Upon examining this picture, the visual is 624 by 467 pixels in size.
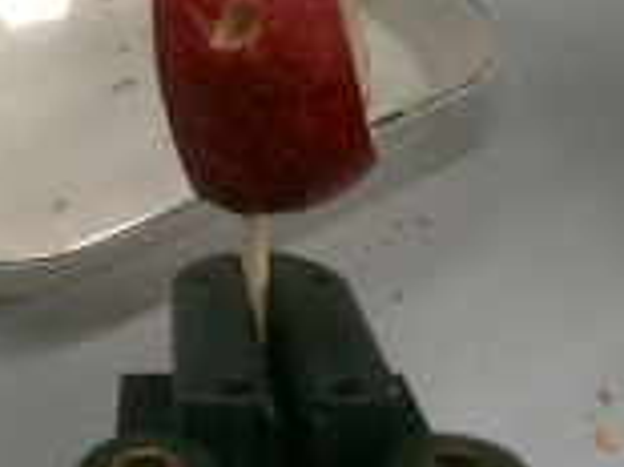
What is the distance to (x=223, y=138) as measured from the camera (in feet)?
0.28

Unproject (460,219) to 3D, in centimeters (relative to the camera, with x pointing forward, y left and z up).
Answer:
(19.2, -3.0, 0.3)

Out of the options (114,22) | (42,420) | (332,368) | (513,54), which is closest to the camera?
(332,368)

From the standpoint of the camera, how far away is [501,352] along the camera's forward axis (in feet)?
0.56

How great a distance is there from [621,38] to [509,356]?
0.13 m

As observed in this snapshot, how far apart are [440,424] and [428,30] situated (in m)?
0.10

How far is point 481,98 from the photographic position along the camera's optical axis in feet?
0.73

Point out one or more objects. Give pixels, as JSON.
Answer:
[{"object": "thin wooden skewer", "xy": [255, 243]}]

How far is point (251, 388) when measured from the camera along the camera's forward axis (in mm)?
78

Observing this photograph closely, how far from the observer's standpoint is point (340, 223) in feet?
0.59

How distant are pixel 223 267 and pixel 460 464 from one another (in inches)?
1.54

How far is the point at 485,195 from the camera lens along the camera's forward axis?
0.20 metres

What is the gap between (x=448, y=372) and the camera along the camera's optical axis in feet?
0.54

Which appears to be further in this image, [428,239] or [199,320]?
[428,239]

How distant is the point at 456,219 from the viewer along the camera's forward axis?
0.19 metres

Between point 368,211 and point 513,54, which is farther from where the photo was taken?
point 513,54

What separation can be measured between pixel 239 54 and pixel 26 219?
0.09 meters

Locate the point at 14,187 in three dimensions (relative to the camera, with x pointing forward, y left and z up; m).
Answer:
(0.156, 0.055, 0.009)
